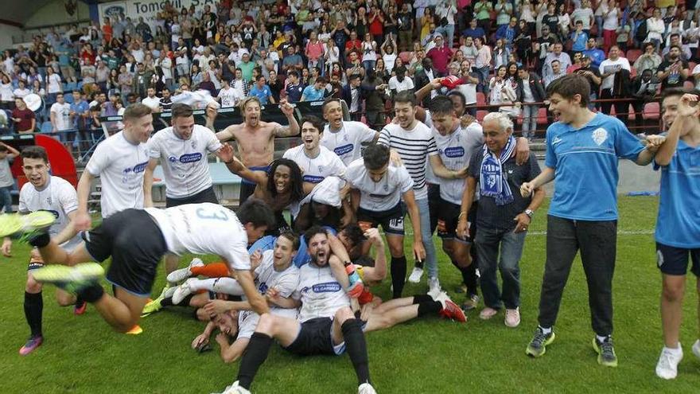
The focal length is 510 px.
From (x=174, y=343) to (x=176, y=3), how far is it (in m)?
20.2

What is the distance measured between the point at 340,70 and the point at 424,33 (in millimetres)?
3437

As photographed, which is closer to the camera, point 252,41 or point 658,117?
point 658,117

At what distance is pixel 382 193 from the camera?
4898 mm

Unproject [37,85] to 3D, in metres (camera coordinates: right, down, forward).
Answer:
(-10.85, -3.87, 17.59)

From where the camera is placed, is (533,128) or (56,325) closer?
(56,325)

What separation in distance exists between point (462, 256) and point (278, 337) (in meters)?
1.98

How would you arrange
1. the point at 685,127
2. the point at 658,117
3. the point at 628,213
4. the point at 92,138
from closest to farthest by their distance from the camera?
the point at 685,127
the point at 628,213
the point at 658,117
the point at 92,138

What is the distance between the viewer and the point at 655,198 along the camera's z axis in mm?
9922

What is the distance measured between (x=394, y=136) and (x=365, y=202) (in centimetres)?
80

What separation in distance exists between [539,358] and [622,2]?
44.8 ft

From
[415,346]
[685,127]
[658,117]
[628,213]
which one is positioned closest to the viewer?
[685,127]

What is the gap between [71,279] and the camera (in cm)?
321

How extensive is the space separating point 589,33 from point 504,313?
1098cm

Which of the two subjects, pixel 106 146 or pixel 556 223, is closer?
pixel 556 223

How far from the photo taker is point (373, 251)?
6273 millimetres

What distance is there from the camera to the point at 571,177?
3508mm

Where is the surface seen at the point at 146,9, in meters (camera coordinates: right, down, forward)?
(-8.80, -8.09, 21.92)

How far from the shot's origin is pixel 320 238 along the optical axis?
4316 mm

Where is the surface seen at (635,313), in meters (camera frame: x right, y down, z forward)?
(2.59, 1.05, 4.60)

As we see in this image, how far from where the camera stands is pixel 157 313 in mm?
5250

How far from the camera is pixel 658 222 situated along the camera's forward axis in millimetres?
3465

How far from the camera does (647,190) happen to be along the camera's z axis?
10.6m
